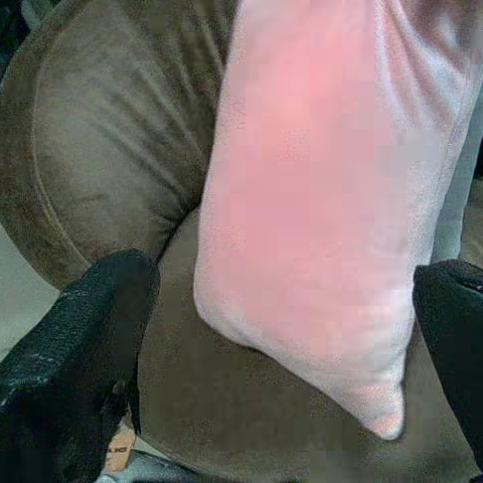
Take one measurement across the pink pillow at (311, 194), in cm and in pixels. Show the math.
Real size ≈ 21.7 cm
Edges: (207, 174), (436, 219)
Size in pixels = sqrt((436 - 207)^2 + (219 - 174)^2) = 233 px
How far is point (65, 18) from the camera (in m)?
0.56
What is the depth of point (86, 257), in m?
0.54
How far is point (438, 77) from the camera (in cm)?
29.6
